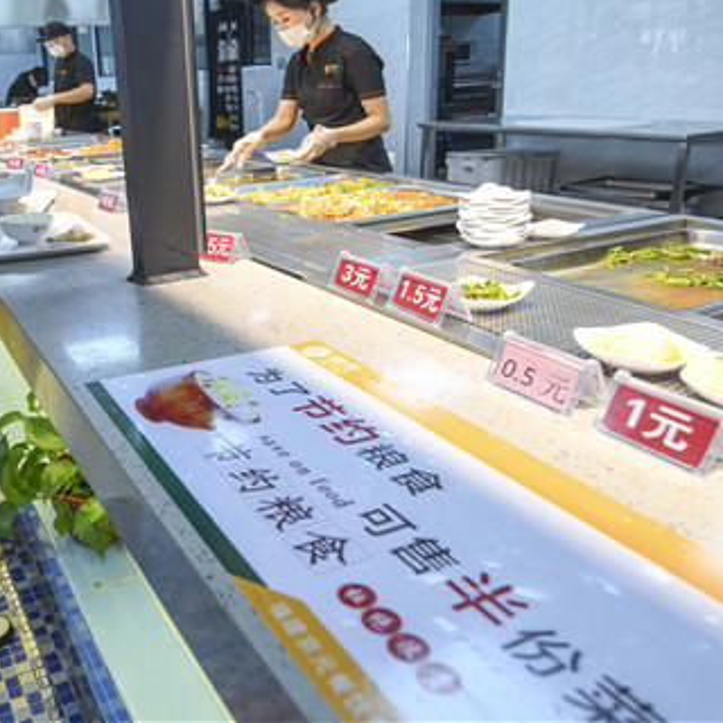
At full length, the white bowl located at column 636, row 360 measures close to 0.16 m.
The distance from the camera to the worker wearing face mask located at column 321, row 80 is 2.75 m.
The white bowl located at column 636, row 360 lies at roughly 0.99 m from the camera.
